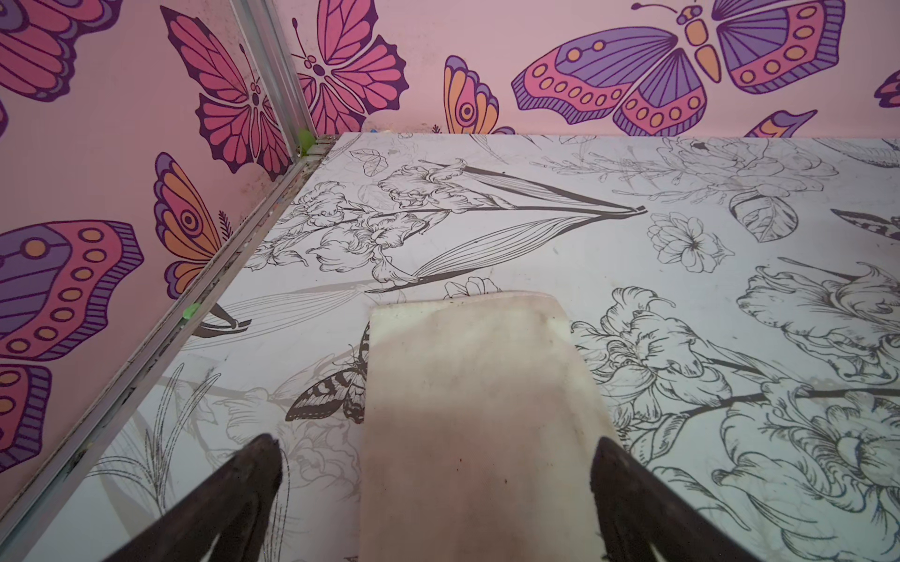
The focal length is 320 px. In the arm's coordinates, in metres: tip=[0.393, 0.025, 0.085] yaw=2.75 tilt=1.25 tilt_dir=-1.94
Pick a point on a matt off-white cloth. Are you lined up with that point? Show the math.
Matt off-white cloth: pixel (468, 414)
Spot straight below the gripper: (445, 504)
Offset right in the picture ≈ 0.013 m
Offset up in the picture ≈ 0.037 m
Picture right, in the arm's axes = (cos(yaw), sin(yaw)) = (cos(2.75), sin(2.75)) = (-0.924, 0.382)
Picture up, in the arm's axes = (-sin(yaw), cos(yaw)) = (-0.382, -0.924)
Move = offset right · picture right + offset up · picture up = 0.013 · (-0.924, 0.382) + 0.037 · (-0.382, -0.924) = (-0.026, -0.029) m
New position = tip + move = (0.393, 0.025) + (-0.026, -0.029) = (0.367, -0.004) m
Length of the move = √((-0.026)² + (-0.029)²) = 0.039 m
Lined up (within 0.02 m)? 0.039 ≥ 0.02, so no
